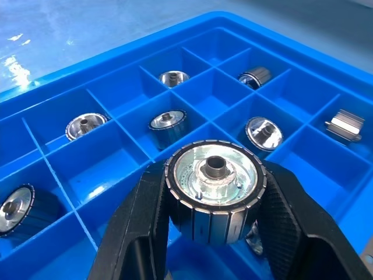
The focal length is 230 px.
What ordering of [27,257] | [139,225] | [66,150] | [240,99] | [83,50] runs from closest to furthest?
1. [139,225]
2. [27,257]
3. [66,150]
4. [240,99]
5. [83,50]

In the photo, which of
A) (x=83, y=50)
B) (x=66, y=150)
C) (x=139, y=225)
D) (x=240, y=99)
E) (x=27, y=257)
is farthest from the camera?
(x=83, y=50)

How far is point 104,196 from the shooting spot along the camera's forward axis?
138 millimetres

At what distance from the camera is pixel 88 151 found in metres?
0.173

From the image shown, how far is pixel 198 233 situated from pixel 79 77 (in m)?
0.160

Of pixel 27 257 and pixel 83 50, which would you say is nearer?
pixel 27 257

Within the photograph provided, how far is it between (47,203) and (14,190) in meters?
0.024

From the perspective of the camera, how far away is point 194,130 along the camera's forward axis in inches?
6.58

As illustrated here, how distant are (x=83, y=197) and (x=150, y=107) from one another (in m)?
0.086

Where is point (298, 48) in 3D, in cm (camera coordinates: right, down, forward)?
(10.1, -8.0, 19.9)

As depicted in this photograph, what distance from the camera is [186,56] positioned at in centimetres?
23.1

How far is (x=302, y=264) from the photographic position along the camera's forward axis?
2.44 inches

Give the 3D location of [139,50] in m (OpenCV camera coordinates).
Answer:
(-0.038, -0.080, 0.204)

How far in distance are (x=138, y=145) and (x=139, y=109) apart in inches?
1.32

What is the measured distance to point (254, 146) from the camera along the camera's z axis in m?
0.172

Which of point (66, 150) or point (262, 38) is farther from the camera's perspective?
point (262, 38)

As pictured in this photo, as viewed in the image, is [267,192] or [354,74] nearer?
[267,192]

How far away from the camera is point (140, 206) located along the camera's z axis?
0.065m

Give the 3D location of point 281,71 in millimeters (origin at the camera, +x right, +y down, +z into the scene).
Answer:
(89, -63, 208)

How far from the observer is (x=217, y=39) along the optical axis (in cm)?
24.7

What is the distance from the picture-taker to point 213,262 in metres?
0.132

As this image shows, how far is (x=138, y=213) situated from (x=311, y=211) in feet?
0.157

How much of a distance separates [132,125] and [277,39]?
0.497 ft
